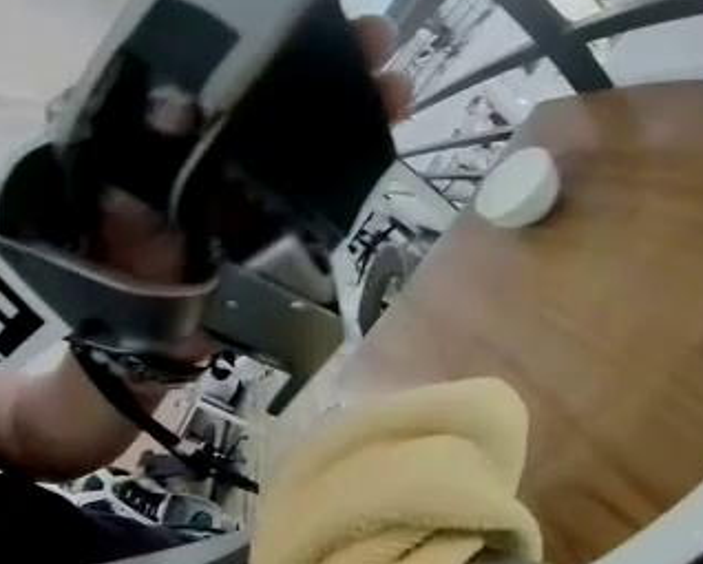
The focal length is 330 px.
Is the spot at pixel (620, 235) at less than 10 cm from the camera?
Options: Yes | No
No
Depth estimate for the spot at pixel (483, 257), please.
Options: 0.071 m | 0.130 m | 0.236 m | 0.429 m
0.429 m
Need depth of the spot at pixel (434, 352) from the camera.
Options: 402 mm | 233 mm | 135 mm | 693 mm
402 mm
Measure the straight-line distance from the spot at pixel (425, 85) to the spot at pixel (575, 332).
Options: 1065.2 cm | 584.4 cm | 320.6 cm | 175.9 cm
584.4 cm
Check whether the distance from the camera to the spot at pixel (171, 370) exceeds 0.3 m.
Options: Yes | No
No
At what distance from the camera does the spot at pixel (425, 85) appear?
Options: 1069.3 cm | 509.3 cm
509.3 cm
